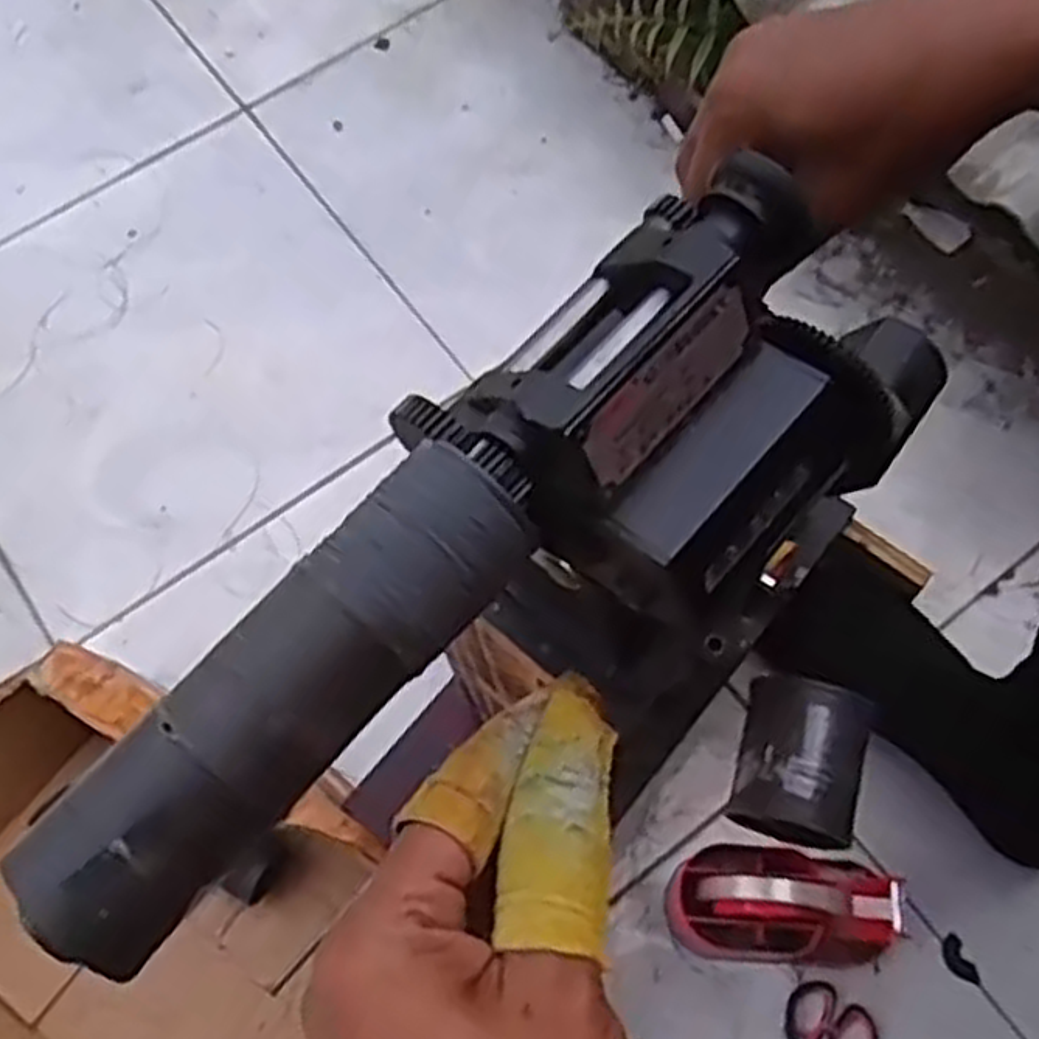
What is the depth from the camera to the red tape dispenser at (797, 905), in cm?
71.7
